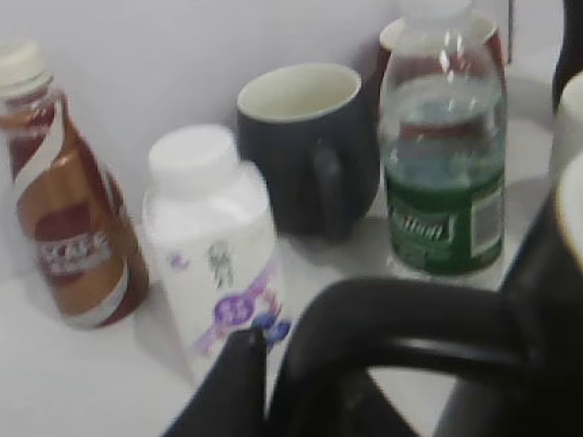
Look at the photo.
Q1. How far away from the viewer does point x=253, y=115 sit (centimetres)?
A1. Roughly 38.6 cm

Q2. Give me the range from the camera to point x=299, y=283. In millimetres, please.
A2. Roughly 388 mm

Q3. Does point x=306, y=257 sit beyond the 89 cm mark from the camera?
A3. No

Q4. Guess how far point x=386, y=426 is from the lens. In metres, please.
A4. Roughly 0.086 m

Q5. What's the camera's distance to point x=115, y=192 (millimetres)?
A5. Roughly 362 mm

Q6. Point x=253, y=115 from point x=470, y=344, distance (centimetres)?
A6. Roughly 31.8 cm

